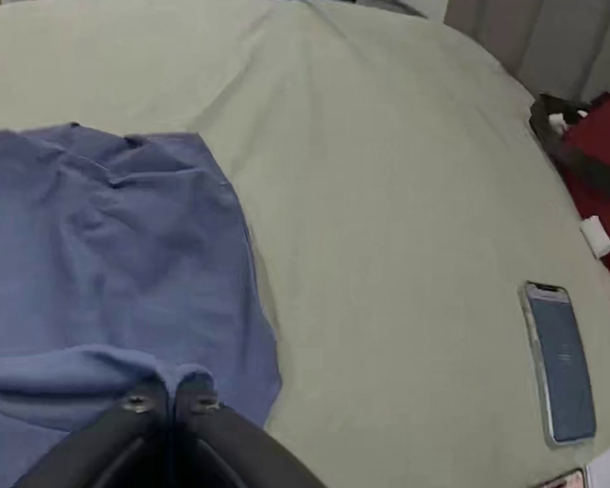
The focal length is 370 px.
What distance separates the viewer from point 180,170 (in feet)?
0.914

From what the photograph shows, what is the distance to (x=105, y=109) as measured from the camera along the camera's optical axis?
339 mm

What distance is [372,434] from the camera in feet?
0.692

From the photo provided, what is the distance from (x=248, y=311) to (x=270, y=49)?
1.432 feet

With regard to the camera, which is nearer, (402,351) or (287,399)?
(287,399)

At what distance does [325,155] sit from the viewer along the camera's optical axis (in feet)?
1.193

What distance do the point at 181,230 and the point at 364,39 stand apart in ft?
1.845

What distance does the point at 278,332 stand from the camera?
236 millimetres

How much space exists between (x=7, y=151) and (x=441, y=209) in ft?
1.326

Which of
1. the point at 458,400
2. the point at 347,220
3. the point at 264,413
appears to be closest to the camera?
the point at 264,413

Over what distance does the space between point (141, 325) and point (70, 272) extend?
0.062 metres

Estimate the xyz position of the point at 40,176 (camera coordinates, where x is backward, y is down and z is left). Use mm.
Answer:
(-242, -54, 208)

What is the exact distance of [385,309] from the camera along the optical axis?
26.9 centimetres

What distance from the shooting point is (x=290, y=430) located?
0.657ft

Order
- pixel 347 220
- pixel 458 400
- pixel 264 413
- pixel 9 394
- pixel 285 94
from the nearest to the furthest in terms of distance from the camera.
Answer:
1. pixel 9 394
2. pixel 264 413
3. pixel 458 400
4. pixel 347 220
5. pixel 285 94

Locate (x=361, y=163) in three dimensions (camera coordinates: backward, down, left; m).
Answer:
(-0.368, -0.077, -0.058)

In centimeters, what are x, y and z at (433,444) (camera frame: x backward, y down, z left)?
(-21.6, 12.4, -9.0)

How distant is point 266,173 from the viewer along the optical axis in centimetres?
32.5

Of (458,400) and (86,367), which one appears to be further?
(458,400)

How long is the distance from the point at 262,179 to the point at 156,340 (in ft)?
0.560

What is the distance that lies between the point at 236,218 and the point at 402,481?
21.0 centimetres

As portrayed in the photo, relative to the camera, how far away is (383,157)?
38.5cm
